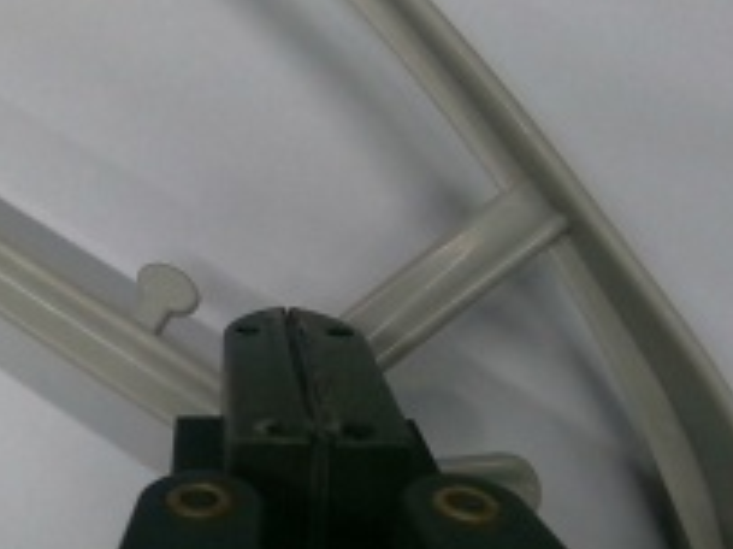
Input: i need the depth for the point at (536, 290)
Answer in centimeters.
Output: approx. 12.6 cm
Input: Are the camera and the point at (207, 99) more than 30 cm apart?
Output: no
Input: Estimate the distance from the camera to the point at (290, 189). Answer in centimeters.
Output: approx. 14.2 cm
Input: Estimate the camera's range to the point at (579, 308). Answer in centimeters.
Output: approx. 12.1 cm
Input: How much is the distance from the point at (536, 290) to the point at (290, 189), in centimeters?
Output: approx. 4.6 cm
